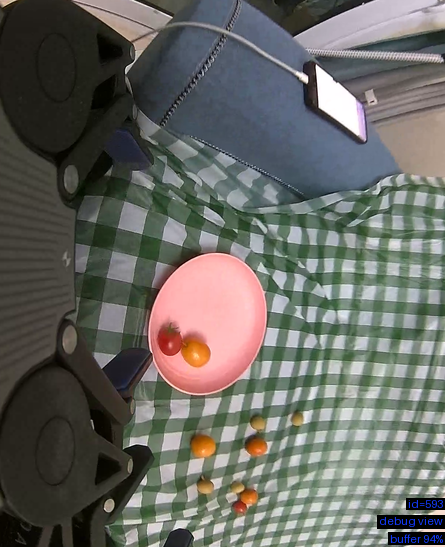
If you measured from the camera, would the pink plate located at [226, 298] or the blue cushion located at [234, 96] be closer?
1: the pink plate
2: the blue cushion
2
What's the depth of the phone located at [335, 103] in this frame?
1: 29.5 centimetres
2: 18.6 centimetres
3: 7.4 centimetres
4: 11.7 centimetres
1
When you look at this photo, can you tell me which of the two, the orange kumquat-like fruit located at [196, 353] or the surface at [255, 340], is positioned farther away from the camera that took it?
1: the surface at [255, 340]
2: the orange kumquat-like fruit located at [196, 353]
1
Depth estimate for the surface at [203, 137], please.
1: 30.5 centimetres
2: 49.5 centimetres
1
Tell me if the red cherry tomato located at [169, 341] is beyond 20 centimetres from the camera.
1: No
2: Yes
2
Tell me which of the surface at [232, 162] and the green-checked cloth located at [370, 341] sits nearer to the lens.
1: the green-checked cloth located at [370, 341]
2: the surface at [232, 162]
2
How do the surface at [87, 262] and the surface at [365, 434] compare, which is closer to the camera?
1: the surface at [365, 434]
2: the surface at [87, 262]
2
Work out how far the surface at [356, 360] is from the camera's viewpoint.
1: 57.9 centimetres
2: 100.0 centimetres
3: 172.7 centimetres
1
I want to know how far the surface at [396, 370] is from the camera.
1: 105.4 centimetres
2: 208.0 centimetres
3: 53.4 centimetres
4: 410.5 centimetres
3
